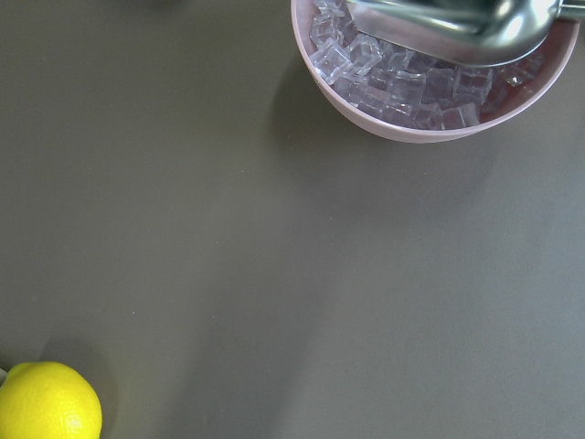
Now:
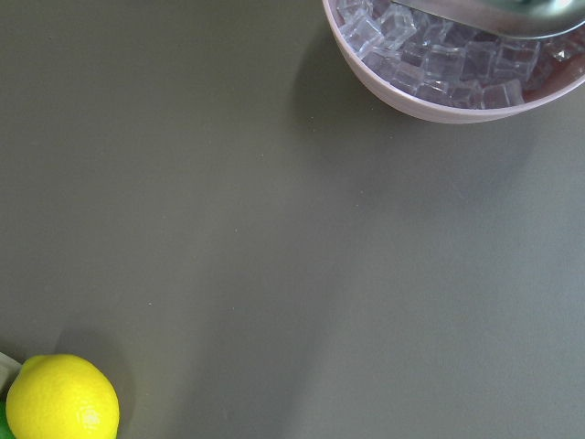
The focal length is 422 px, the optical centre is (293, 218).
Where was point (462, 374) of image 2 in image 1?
[429, 378]
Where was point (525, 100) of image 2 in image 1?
[480, 121]
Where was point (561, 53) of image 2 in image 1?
[514, 79]
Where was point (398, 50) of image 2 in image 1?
[366, 76]
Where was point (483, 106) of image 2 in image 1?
[443, 127]
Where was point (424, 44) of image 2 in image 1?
[390, 70]
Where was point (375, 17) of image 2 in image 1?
[345, 45]
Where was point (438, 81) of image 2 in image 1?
[402, 104]
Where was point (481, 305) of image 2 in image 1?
[447, 312]
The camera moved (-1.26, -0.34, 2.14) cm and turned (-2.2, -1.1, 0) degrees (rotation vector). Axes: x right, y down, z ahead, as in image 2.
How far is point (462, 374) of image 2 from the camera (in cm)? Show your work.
In image 1: (429, 378)
Lens distortion: small
With the camera's turn undone = (429, 378) rotated by (2.2, 1.1, 0) degrees = (436, 361)
Shift in x = 436 − 462 = -26 px
Pixels from centre = 436 − 293 = 143 px
Depth = (focal length × move right − pixels from centre × move ahead) ÷ shift = (422 × (-1.26) − 143 × 2.14) ÷ (-26) = (-531.72 − 306.02) ÷ (-26) = -837.74 ÷ (-26) = 32.2 cm
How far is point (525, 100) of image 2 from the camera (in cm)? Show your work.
In image 1: (480, 121)
Lens distortion: small
With the camera's turn undone = (480, 121) rotated by (2.2, 1.1, 0) degrees = (492, 103)
Shift in x = 492 − 525 = -33 px
Pixels from centre = 492 − 293 = 199 px
Depth = (focal length × move right − pixels from centre × move ahead) ÷ shift = (422 × (-1.26) − 199 × 2.14) ÷ (-33) = (-531.72 − 425.86) ÷ (-33) = -957.58 ÷ (-33) = 29.0 cm
